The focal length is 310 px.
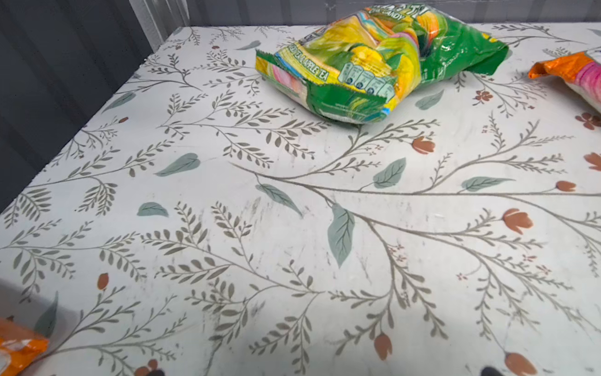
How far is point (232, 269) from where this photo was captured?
0.171 m

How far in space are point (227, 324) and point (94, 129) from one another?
0.216 metres

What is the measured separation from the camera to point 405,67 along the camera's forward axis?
0.641 ft

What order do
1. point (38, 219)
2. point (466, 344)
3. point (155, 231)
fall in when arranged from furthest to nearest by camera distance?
point (38, 219) > point (155, 231) > point (466, 344)

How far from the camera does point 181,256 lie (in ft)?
0.594

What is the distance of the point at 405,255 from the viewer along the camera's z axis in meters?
0.161

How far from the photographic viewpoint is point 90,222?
0.686 feet

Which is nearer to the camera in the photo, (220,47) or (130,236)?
(130,236)

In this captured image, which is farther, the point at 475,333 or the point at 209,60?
the point at 209,60

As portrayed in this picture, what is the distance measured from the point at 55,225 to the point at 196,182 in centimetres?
9.2

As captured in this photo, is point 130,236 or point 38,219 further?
point 38,219

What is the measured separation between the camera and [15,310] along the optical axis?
175 millimetres

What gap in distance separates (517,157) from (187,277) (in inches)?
8.41

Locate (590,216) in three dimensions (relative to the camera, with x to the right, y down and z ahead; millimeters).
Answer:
(160, 15, 160)

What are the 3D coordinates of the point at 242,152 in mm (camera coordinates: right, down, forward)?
(-42, -23, 234)

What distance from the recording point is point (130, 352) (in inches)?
5.91

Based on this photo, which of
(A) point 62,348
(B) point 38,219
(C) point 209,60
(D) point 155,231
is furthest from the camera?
(C) point 209,60

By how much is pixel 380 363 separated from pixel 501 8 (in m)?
0.381

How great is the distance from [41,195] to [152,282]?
125 mm

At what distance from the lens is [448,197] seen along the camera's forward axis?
7.16 inches

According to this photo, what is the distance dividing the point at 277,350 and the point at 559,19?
0.426 metres

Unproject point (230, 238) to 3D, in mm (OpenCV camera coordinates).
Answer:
(-40, 29, 185)

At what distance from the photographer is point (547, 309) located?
0.134 metres
